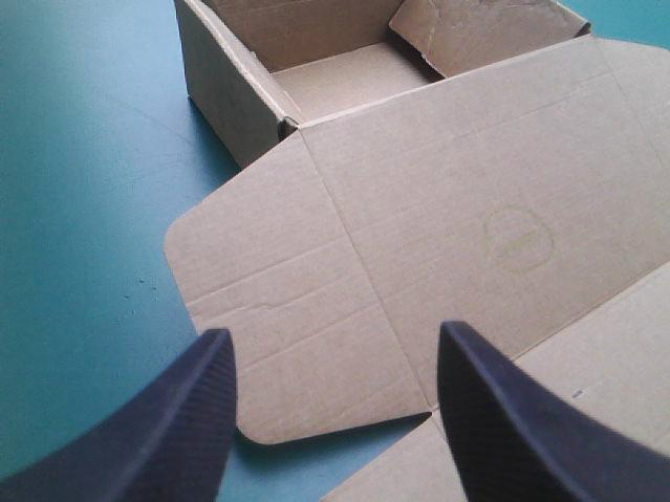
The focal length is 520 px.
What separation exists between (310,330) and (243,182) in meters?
0.088

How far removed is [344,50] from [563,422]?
0.481 m

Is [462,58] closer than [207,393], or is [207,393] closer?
[207,393]

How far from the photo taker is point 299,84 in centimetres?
47.0

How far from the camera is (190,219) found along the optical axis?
10.83 inches

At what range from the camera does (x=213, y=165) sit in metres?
0.401

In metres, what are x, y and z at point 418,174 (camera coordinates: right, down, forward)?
(0.050, -0.046, 0.310)

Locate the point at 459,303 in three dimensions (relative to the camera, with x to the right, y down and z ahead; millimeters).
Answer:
(71, 30, 299)

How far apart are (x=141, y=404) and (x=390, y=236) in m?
0.221

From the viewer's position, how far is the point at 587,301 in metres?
0.327

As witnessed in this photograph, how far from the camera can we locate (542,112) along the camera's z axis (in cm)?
34.8

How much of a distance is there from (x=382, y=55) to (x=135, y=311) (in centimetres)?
34.5

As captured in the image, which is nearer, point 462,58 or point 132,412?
point 132,412

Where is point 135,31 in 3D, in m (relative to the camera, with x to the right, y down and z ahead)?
(-0.195, -0.215, 0.502)

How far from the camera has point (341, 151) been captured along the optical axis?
29.9cm

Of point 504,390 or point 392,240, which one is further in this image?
point 392,240

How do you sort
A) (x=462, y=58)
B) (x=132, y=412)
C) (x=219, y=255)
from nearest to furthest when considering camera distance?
(x=132, y=412), (x=219, y=255), (x=462, y=58)

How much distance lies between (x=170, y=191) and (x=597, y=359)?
0.302 m

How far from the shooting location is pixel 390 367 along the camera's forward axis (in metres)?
0.280

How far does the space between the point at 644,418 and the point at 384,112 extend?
0.223m

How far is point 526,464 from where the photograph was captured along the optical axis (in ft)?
0.237

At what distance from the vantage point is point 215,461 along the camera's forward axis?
0.104 m

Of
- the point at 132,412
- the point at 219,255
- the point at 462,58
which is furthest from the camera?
the point at 462,58
